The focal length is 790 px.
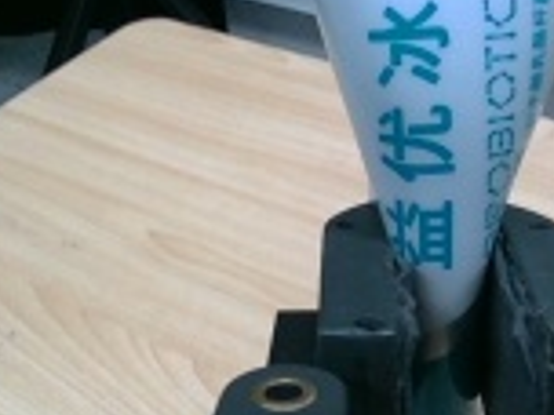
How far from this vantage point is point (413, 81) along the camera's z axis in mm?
77

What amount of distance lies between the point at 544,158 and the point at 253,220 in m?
0.160

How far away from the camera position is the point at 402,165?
0.083 metres

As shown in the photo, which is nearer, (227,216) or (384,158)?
(384,158)

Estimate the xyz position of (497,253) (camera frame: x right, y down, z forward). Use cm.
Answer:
(2.6, 0.5, 9.2)

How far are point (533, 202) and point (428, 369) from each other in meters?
0.316

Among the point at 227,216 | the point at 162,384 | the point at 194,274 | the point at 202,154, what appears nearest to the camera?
the point at 162,384

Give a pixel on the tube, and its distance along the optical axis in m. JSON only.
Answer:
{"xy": [442, 16], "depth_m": 0.073}

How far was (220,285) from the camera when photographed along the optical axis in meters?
0.369

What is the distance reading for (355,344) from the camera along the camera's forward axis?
0.076 m

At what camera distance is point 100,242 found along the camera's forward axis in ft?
1.317

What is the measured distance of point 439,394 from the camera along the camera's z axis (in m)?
0.094

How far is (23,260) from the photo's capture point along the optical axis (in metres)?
0.396

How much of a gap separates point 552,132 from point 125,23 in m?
1.208

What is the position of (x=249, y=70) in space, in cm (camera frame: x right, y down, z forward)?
(-1.6, -8.7, 51.3)

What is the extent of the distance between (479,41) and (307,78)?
1.418ft

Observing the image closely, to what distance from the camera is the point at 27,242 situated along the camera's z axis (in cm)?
40.7

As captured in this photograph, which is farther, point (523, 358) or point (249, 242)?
point (249, 242)
